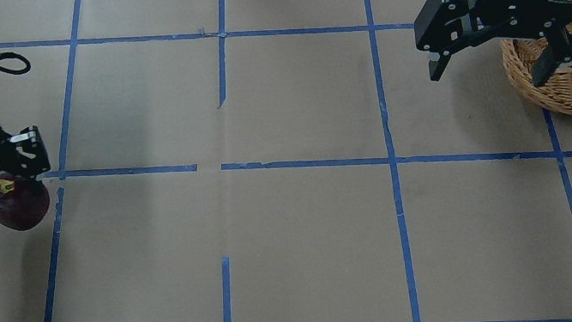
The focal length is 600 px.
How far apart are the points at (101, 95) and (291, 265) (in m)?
0.398
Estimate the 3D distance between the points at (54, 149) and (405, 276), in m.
0.538
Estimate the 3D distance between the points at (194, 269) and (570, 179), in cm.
54.3
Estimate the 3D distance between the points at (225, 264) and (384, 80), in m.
0.384
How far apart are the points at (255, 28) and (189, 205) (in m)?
0.327
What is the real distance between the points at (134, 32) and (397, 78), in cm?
43.1
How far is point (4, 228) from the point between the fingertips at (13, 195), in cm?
10.9
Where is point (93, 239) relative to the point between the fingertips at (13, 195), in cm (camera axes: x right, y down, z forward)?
9.1, 6.4, 7.1
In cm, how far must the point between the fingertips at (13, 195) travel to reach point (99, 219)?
13.5
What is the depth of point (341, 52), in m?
0.951
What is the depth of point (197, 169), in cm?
88.4
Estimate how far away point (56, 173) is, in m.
0.898
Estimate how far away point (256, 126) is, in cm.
90.8
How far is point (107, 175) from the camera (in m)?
0.890
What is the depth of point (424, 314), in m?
0.781
